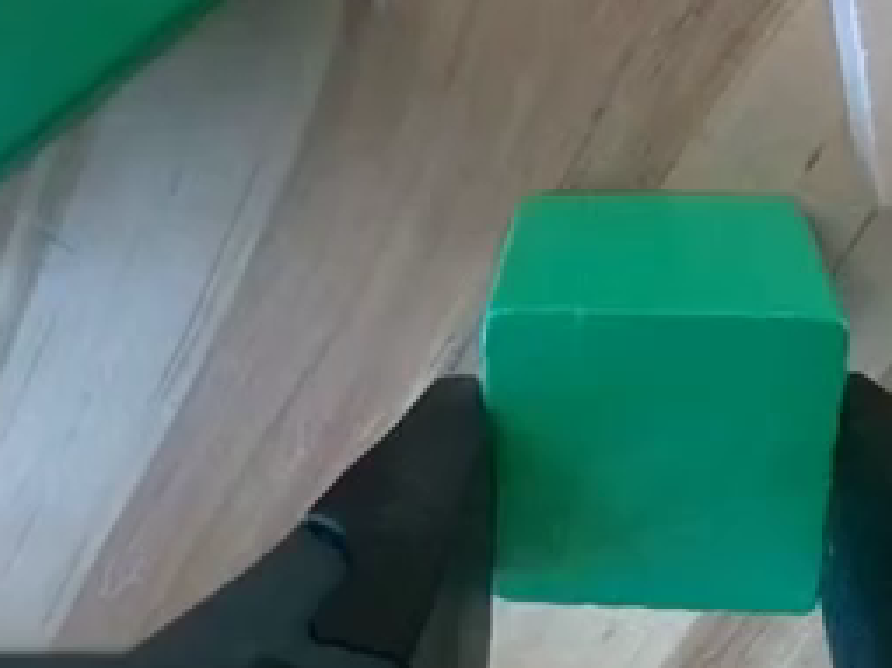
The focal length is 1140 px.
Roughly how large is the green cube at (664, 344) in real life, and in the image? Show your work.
Physical span ≈ 4.1 cm
Edge pixels: (655, 603), (670, 194)
Span in pixels = √((670 - 655)² + (603 - 194)²) = 409 px
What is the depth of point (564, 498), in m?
0.10
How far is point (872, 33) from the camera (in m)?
0.11
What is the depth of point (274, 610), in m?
0.06
